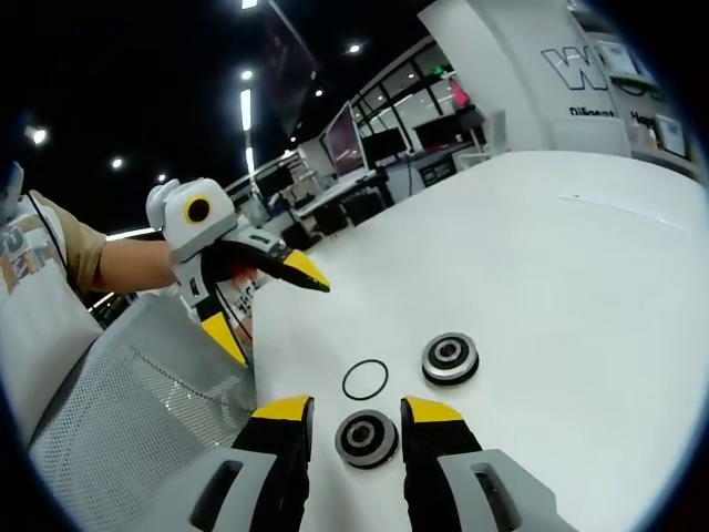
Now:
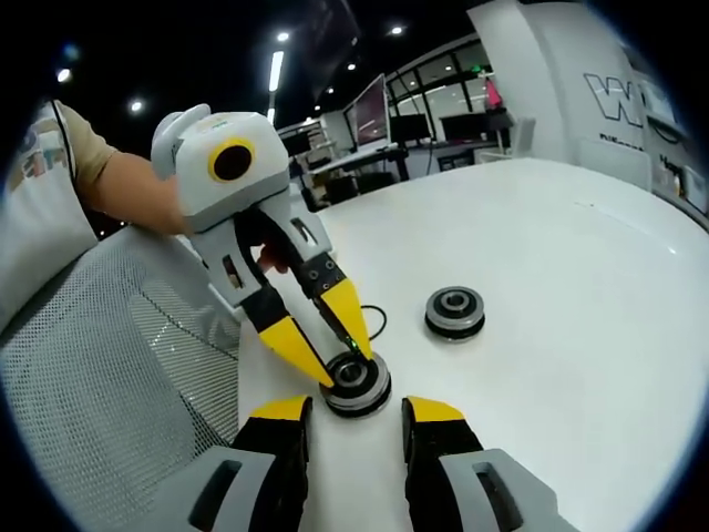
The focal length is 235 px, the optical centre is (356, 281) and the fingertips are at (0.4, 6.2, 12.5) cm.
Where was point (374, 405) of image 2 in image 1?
[383, 459]
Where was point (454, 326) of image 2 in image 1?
[450, 376]
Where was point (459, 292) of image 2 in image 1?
[450, 340]
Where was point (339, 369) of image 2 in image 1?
[350, 431]
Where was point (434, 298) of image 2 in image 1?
[428, 350]
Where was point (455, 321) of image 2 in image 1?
[451, 372]
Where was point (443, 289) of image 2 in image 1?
[436, 339]
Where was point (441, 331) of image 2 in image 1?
[438, 382]
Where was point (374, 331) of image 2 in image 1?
[377, 387]
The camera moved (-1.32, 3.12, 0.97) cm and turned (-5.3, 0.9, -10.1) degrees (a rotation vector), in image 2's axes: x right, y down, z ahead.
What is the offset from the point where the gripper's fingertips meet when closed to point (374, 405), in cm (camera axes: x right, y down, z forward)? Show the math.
Match in image 1: (383, 459)
Lens distortion: too large to triangulate
Depth by eye ≈ 11.5 cm
Right of the camera ≈ 0.9 cm
Down from the camera ≈ 6.8 cm
Offset = (right, down, depth) - fingertips = (0.9, 6.8, 11.5) - (0.4, 6.2, 12.5) = (0.5, 0.6, -1.0) cm
Between the fingers? yes
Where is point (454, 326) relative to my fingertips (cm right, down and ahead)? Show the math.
Match in image 1: (450, 376)
Lens distortion: too large to triangulate
Depth by eye ≈ 13.8 cm
Right of the camera ≈ 6.2 cm
Down from the camera ≈ 2.8 cm
Offset = (right, down, depth) - fingertips = (6.2, 2.8, 13.8) - (0.4, 6.2, 12.5) = (5.8, -3.4, 1.3) cm
Between the fingers? no
